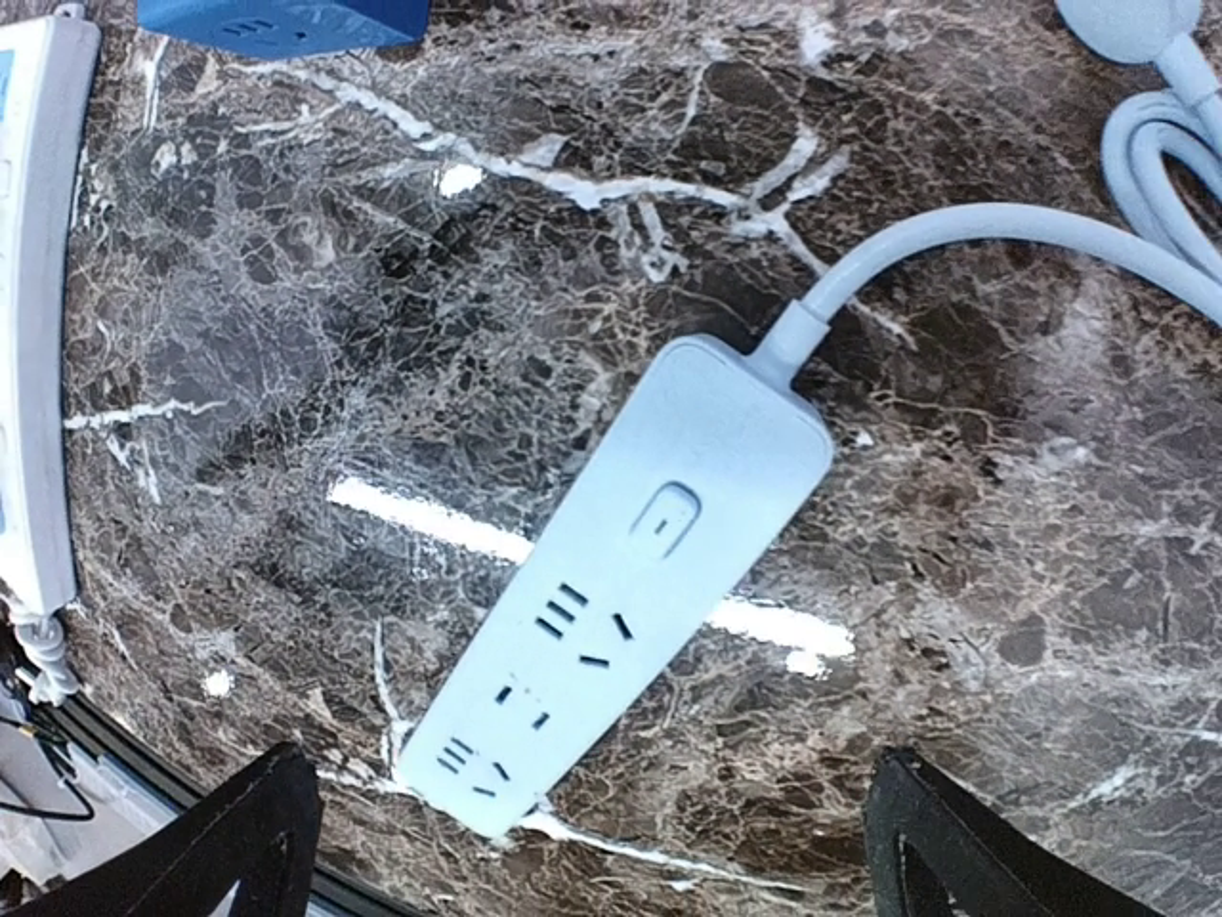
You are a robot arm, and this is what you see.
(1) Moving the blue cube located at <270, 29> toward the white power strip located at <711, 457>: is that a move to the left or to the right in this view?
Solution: Right.
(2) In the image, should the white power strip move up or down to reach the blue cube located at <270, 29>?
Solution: Up.
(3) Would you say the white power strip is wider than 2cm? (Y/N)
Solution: Y.
